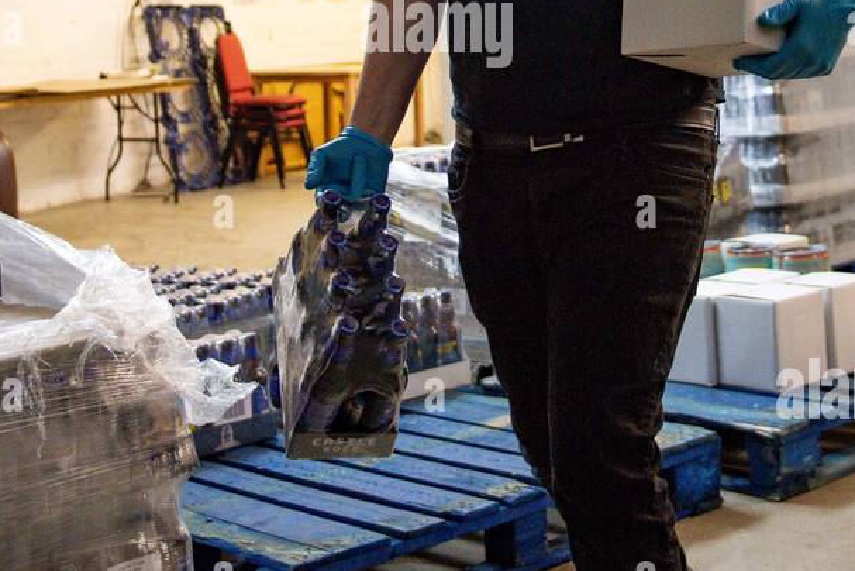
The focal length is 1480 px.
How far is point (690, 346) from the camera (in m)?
4.637
